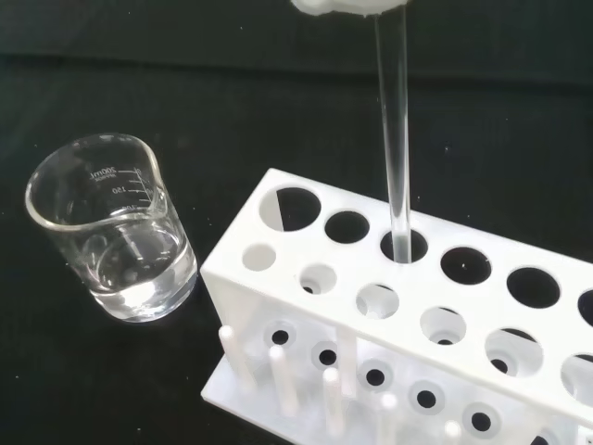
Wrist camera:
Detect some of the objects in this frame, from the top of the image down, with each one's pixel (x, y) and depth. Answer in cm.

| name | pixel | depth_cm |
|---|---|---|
| glass beaker | [104, 200] | 34.7 |
| white test tube rack | [484, 338] | 23.0 |

